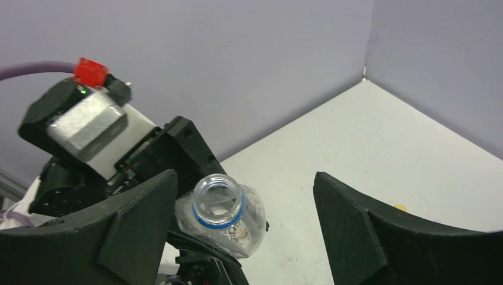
gripper tip distance to the bottle at <222, 225> (cm) = 3.7
